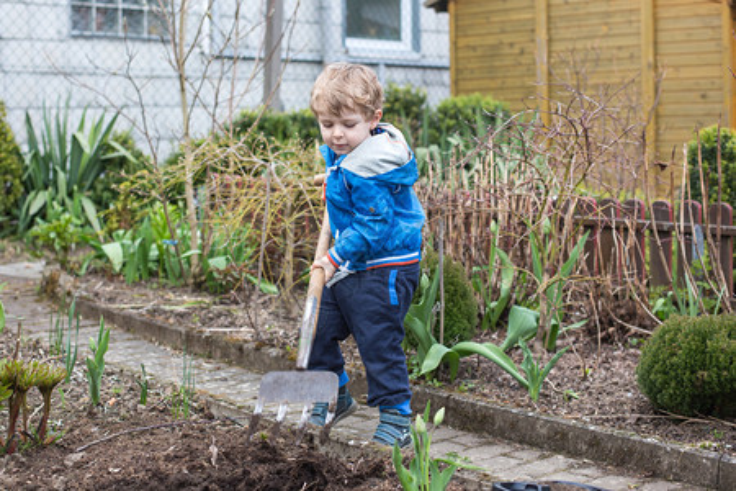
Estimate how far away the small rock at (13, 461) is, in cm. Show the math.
Edge pixels: (0, 466), (26, 462)
Real size: about 8.4 cm
Apparent size = sqrt((26 - 0)^2 + (466 - 462)^2) = 26 px
Focal length: about 930 px
Depth = focal length * real size / apparent size = 930 * 8.4 / 26 = 300.5 cm
